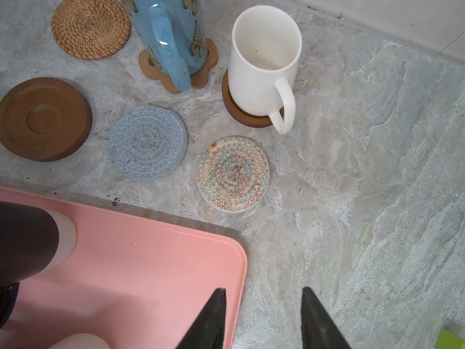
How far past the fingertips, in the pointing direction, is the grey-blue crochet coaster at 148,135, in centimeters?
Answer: Looks like 22.3 cm.
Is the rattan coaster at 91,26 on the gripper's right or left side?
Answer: Left, as far as I can tell.
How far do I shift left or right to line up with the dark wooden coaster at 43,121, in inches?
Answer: My estimate is 11.4 in to the left.
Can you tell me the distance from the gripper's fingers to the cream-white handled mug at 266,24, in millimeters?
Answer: approx 281 mm
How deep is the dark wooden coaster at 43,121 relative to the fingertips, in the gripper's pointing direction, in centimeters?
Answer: Around 22.0 cm forward.
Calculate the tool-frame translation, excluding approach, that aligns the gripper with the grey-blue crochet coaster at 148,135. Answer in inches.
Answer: Shift 6.1 in to the left and 0.9 in up.
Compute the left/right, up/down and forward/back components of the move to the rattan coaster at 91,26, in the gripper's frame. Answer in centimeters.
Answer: The hand-frame displacement from the fingertips to the rattan coaster at 91,26 is 24.8 cm to the left, 15.9 cm up and 31.1 cm forward.
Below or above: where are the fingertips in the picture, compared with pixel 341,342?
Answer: The fingertips appear above pixel 341,342 in the picture.
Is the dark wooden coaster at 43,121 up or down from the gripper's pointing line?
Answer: In the gripper frame, the vertical direction toward the dark wooden coaster at 43,121 is up.
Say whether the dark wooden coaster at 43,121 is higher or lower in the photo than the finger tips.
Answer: The dark wooden coaster at 43,121 is higher in the photo.
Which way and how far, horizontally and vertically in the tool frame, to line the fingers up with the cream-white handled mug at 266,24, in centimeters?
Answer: To center the cream-white handled mug at 266,24 on the tool axis, the gripper moves 1.2 cm to the right and 14.6 cm up.
